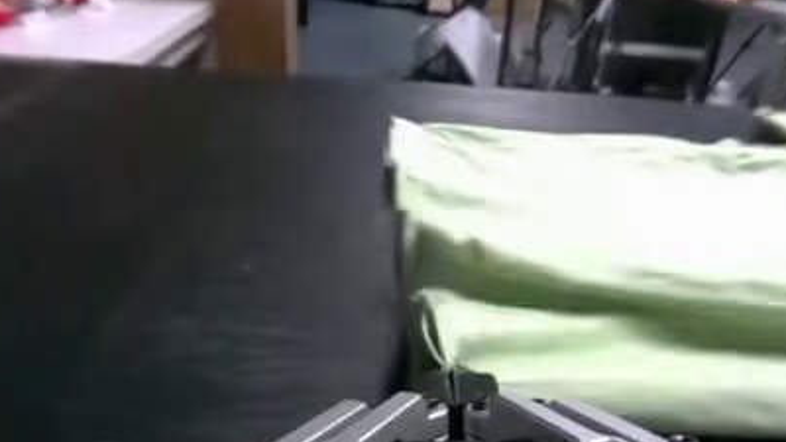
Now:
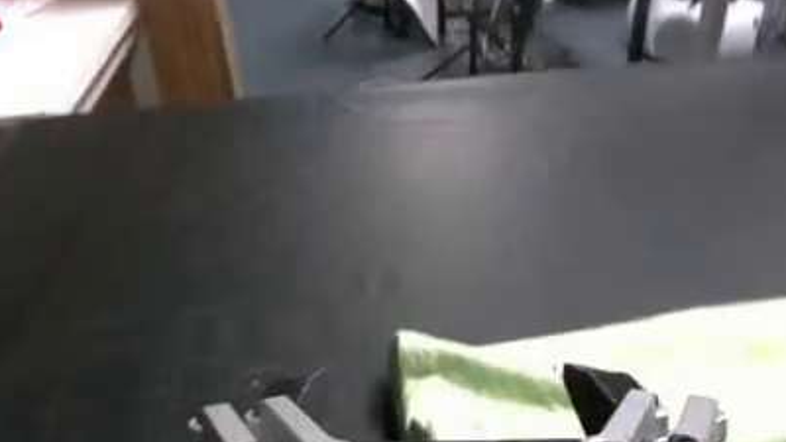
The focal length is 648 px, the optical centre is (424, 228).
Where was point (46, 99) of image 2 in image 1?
[113, 56]
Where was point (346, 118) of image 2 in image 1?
[387, 102]
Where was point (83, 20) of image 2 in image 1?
[162, 9]
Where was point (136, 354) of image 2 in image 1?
[143, 233]
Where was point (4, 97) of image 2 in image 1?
[76, 48]
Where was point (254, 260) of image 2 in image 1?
[273, 185]
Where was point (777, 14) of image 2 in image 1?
out of view
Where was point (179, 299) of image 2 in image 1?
[195, 202]
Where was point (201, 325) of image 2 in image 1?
[210, 222]
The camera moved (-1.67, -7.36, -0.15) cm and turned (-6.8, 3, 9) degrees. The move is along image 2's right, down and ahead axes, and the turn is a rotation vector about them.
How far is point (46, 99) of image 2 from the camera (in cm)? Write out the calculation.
In image 1: (113, 56)
Lens distortion: small
With the camera's turn undone = (113, 56) rotated by (6.8, -3, -9) degrees = (27, 22)
Shift in y = 22 - 99 = -77 px
Pixels from centre = 22 - 228 = -206 px
Depth = (focal length * move down - pixels from centre * move ahead) / shift = (648 * (-7.36) - (-206) * (-0.15)) / (-77) = (-4769.28 - 30.9) / (-77) = -4800.18 / (-77) = 62.3 cm
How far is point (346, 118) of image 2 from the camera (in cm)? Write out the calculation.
In image 1: (387, 102)
Lens distortion: small
With the camera's turn undone = (387, 102) rotated by (6.8, -3, -9) degrees = (325, 30)
Shift in y = 30 - 118 = -88 px
Pixels from centre = 30 - 228 = -198 px
Depth = (focal length * move down - pixels from centre * move ahead) / shift = (648 * (-7.36) - (-198) * (-0.15)) / (-88) = (-4769.28 - 29.7) / (-88) = -4798.98 / (-88) = 54.5 cm
